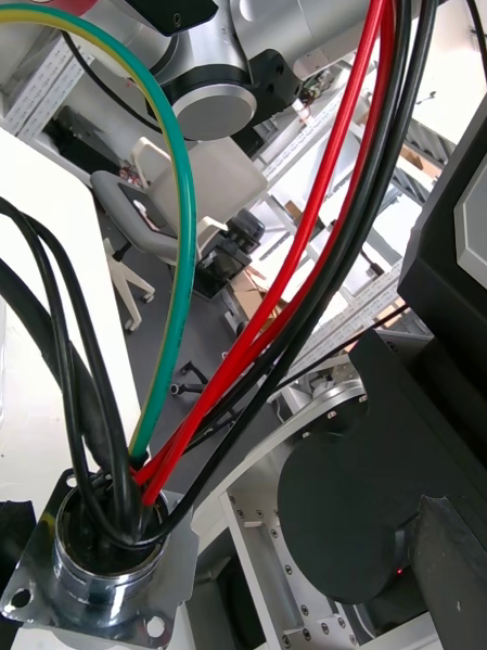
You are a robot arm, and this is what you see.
The spot at pixel (204,318) further away than the spot at pixel (393,637)?
=> Yep
the spot at pixel (481,442) vs the spot at pixel (309,615), which is further away
=> spot at pixel (309,615)
At what distance from the camera does the spot at pixel (286,149) appear in millimetres?
=> 2980
What is the distance between the camera and the spot at pixel (260,482) in millimetres?
=> 385
What's the 3D distance the spot at pixel (309,615) to the spot at pixel (43,104) in millimetres?
=> 2439
how far the spot at pixel (204,318) from the spot at pixel (286,149)
Answer in millimetres.
=> 1332
Could you estimate how far the spot at pixel (43,104) is from the camera in millimetres?
=> 2087
